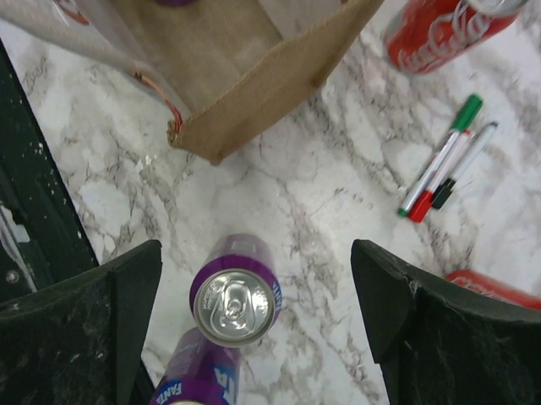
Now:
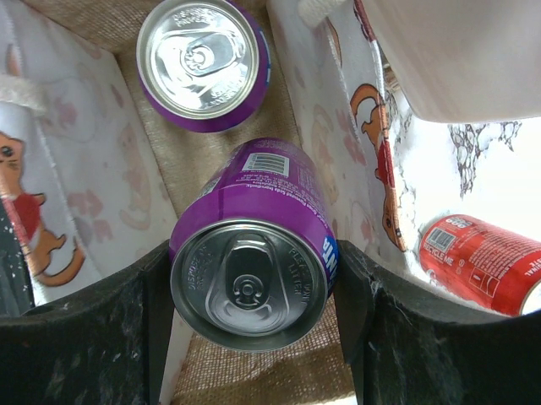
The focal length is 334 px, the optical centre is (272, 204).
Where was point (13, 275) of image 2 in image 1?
[54, 191]
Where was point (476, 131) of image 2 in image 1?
out of view
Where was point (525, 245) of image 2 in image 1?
out of view
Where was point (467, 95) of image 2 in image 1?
out of view
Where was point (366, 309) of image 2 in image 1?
on the gripper
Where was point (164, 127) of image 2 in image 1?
[138, 17]
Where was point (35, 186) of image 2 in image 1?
out of view
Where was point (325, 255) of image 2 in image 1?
moved
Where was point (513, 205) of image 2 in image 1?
out of view
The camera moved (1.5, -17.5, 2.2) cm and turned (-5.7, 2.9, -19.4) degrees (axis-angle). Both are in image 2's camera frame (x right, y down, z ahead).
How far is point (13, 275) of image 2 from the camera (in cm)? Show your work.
In image 1: (54, 191)
Lens distortion: small
Without the rotation = (54, 191) rotated by (5.7, -2.9, 19.4) degrees = (48, 78)
Parallax in y = 78 − 275 = -197 px
Pixels from centre = 78 − 204 = -126 px
Depth = (focal length × move down − pixels from centre × move ahead) ÷ parallax = (334 × (-17.5) − (-126) × 2.2) ÷ (-197) = (-5845 − (-277.2)) ÷ (-197) = -5567.8 ÷ (-197) = 28.3 cm
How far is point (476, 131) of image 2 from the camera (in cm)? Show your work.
In image 1: out of view, so can't triangulate
Estimated depth ≈ 27.6 cm
